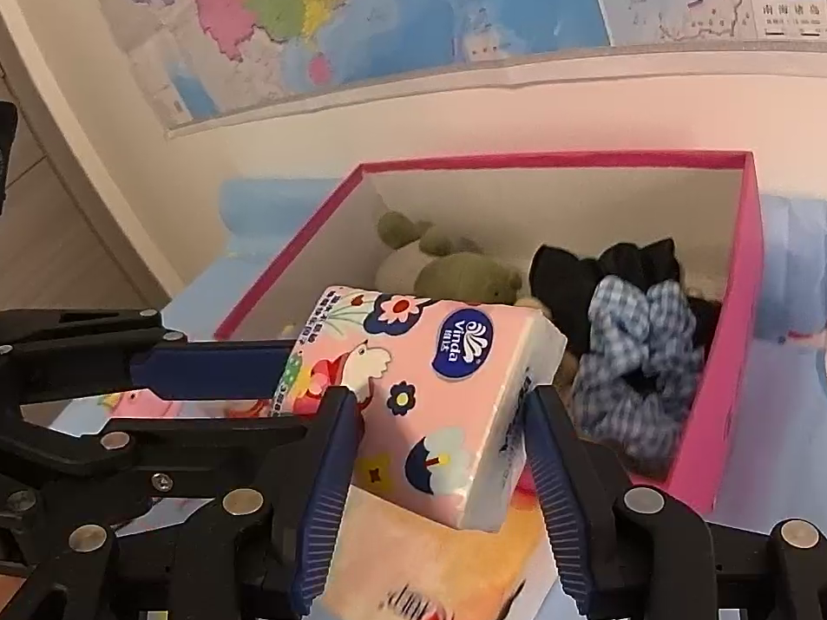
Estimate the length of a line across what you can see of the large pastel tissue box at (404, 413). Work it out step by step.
Real size: about 5.0 cm
Edge pixels: (376, 494), (444, 301)
Size in the image = sqrt((444 - 376)^2 + (494 - 301)^2) = 205 px
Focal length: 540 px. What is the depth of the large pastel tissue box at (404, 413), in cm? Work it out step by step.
Distance from the camera = focal length * real size / size in the image = 540 * 5.0 / 205 = 13.2 cm
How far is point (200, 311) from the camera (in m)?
0.558
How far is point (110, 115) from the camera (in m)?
0.984
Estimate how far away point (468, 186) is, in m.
0.359
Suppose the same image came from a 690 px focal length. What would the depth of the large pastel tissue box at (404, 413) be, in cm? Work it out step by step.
Distance from the camera = focal length * real size / size in the image = 690 * 5.0 / 205 = 16.8 cm
